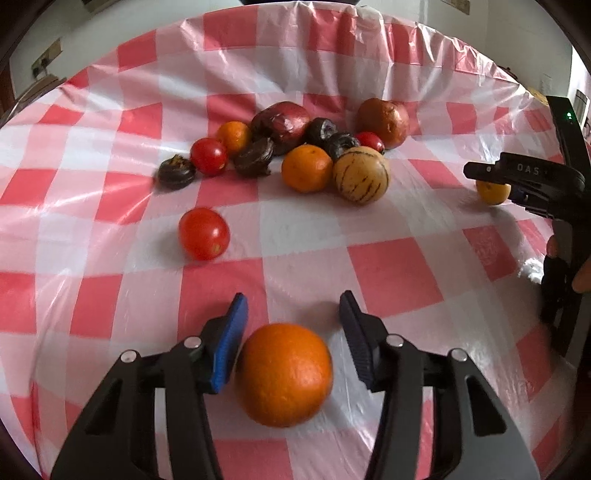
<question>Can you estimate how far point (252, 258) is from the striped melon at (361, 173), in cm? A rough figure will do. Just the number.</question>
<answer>10</answer>
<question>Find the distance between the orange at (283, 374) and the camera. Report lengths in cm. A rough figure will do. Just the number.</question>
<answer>7</answer>
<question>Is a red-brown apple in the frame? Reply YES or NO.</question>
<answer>YES</answer>
